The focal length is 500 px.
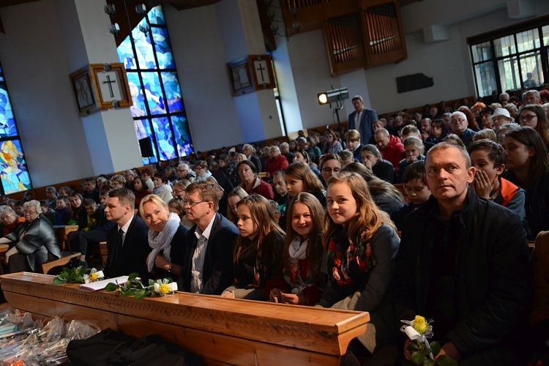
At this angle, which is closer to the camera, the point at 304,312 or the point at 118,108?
the point at 304,312

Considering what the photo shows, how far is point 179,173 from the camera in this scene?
8633 mm

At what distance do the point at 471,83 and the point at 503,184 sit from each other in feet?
42.8

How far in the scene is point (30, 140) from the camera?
12352mm

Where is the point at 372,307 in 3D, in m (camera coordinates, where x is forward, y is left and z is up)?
(2.37, -0.47, -0.59)

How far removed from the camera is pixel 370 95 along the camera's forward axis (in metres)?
15.1

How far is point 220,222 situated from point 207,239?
0.15 meters

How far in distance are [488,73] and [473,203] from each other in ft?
45.6

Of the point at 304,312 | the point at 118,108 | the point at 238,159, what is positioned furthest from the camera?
the point at 118,108

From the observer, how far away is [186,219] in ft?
18.7

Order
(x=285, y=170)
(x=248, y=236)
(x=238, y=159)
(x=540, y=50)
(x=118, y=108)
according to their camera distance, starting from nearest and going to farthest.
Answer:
(x=248, y=236), (x=285, y=170), (x=238, y=159), (x=118, y=108), (x=540, y=50)

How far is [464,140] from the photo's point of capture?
598 cm

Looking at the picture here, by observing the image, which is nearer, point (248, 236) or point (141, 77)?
point (248, 236)

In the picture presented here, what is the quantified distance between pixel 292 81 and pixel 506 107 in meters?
9.15

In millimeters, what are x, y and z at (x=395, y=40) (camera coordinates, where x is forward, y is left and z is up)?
(14656, -3550, 4172)

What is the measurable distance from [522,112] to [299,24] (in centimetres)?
862

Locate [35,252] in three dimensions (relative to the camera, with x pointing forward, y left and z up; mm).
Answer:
(6625, 3165, -916)

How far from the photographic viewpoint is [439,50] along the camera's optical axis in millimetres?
14891

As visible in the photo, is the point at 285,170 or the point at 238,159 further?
the point at 238,159

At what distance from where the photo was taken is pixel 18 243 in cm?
650

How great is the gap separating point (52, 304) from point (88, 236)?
380 cm

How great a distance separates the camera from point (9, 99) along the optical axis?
12.1 metres

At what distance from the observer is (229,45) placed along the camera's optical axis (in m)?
14.5
